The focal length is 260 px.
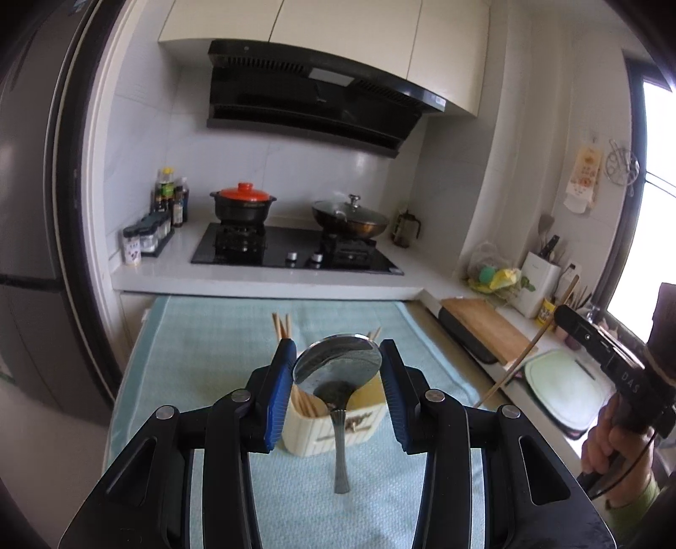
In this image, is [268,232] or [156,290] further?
[268,232]

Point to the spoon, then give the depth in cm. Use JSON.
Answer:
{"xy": [338, 372], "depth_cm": 10.7}

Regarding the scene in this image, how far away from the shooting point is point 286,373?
9.9cm

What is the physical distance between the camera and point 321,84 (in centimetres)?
79.2

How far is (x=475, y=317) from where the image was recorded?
2.394 ft

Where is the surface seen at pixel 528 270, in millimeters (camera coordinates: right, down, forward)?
(785, -39, 854)

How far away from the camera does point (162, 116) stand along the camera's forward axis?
71.9 centimetres

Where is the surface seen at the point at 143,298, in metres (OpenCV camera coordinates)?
(-0.566, 0.056, 0.611)

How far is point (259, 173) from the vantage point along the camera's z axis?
108.3 centimetres

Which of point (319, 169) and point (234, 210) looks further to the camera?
point (319, 169)

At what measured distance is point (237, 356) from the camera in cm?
51.8

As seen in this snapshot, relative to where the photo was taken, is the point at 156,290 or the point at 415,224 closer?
the point at 156,290

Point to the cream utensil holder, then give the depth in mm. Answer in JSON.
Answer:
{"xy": [334, 427], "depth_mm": 111}

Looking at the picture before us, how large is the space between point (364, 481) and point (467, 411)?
0.373m

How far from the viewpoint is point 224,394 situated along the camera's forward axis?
1.380ft

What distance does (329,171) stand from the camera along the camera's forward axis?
3.862ft

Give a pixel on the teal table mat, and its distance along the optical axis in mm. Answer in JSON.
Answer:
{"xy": [203, 338], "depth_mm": 533}

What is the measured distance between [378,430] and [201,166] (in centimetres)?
117.7

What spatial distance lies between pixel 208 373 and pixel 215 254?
1.492 feet

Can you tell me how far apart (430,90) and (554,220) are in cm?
76.6
